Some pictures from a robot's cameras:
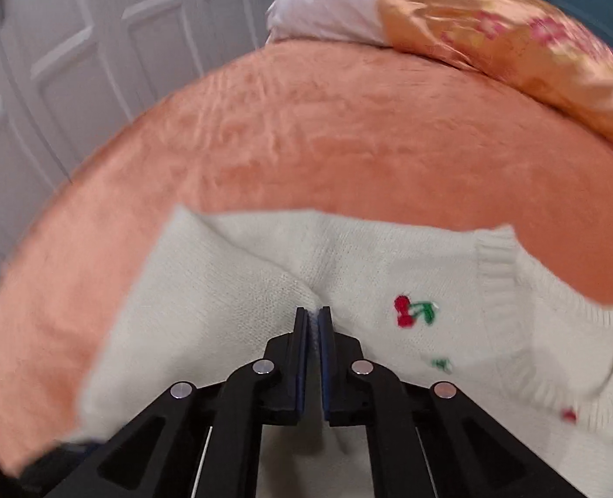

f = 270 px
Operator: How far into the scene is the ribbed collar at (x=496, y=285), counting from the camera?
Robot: I'd estimate 11.6 cm.
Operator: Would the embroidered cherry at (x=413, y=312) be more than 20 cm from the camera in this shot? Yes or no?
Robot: no
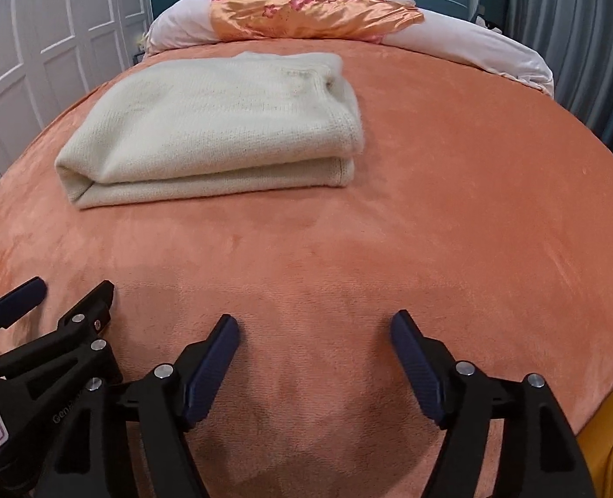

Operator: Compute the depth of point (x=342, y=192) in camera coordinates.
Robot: I'd estimate 16.9 cm.
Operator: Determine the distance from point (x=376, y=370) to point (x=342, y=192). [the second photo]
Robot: My estimate is 11.0 cm.
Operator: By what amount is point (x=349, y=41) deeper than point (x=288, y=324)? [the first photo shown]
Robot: Just about 34.1 cm.
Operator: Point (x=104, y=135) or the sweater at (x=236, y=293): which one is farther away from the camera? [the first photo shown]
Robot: The farther one is point (x=104, y=135).
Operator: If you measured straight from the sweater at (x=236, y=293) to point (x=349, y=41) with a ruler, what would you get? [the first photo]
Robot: About 60.0 cm.
